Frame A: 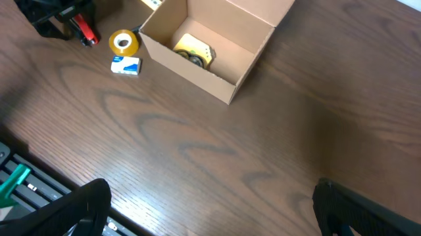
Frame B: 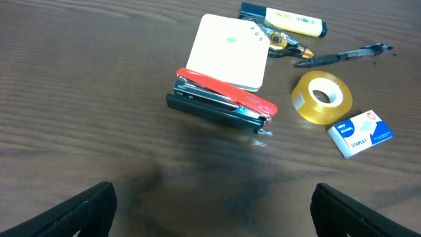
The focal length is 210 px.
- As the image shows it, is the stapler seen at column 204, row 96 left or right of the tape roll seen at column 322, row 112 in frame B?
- left
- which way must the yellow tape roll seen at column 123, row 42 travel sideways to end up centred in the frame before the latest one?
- right
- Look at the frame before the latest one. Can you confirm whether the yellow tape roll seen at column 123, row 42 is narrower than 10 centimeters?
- yep
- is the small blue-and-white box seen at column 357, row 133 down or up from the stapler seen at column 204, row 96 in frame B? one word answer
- down
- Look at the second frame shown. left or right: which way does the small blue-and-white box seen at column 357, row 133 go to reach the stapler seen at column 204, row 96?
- left
